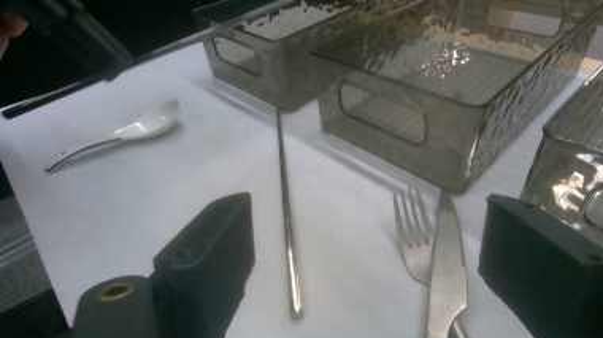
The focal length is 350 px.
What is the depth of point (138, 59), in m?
0.289
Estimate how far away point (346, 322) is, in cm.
19.6
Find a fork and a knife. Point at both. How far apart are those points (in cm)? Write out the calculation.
Fork: at (414, 232), depth: about 23.8 cm
Knife: at (446, 302), depth: about 19.3 cm
Offset across the image: about 3.5 cm
Depth offset = 23.8 - 19.3 = 4.5 cm
Straight-line distance = sqrt(offset across the image^2 + depth offset^2) = sqrt(3.5^2 + 4.5^2) = 5.7 cm
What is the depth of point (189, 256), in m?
0.066
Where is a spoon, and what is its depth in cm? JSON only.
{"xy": [157, 121], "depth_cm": 36.4}
